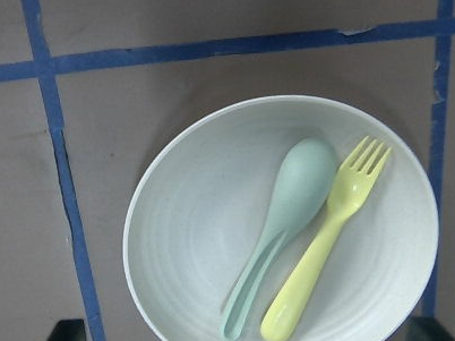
Could the gripper sweep through the whole left half of the photo and hit the fork at (358,175)? No.
Would moving the gripper right in the camera's view bring it closer to the fork at (358,175)? Yes.
Would cropping away the left half of the photo leave the spoon at (307,170) in it? Yes.
